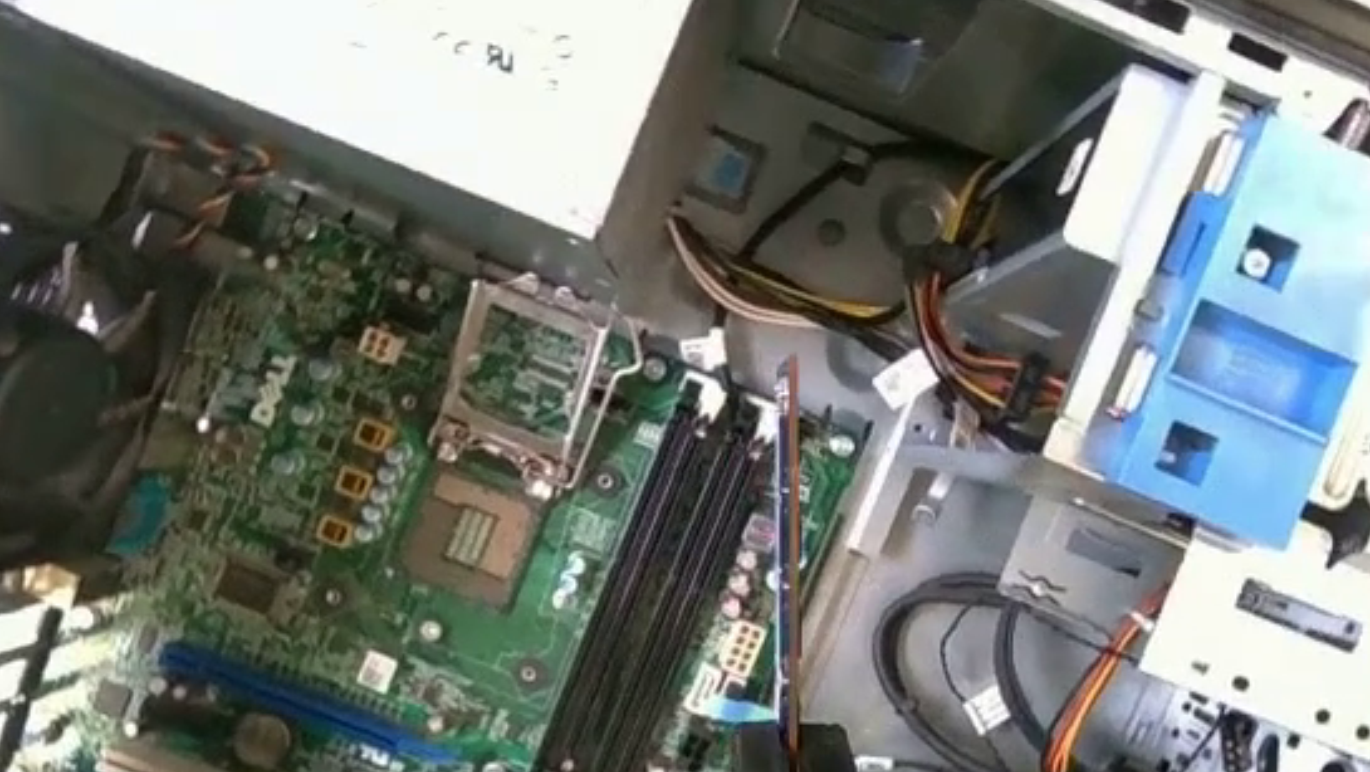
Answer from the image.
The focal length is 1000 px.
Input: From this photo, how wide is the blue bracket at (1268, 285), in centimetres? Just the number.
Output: 4.4
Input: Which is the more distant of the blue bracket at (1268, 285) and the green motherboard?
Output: green motherboard
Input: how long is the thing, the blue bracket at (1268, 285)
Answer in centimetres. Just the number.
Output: 8.1
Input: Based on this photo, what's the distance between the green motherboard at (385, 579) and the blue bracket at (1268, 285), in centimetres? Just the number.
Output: 28.7
